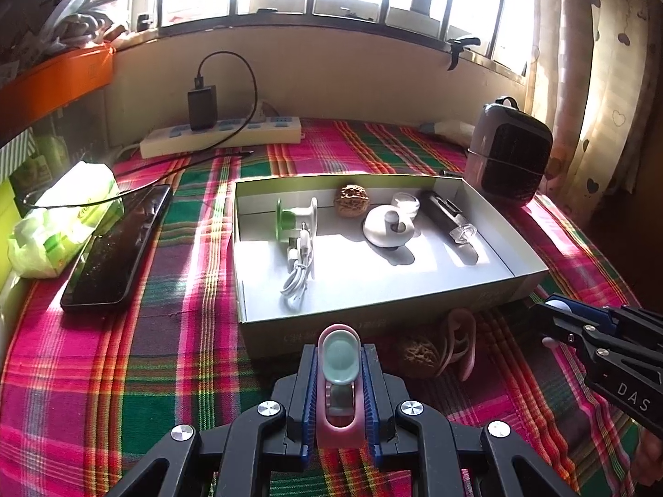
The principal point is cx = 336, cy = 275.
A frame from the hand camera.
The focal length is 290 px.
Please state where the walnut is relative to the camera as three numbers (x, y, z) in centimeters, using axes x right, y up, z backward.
(1.2, 7.0, -24.0)
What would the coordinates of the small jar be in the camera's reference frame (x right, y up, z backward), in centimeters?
(6.4, 7.2, -25.6)
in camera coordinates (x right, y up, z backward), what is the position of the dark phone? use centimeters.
(-18.7, 2.7, -18.7)
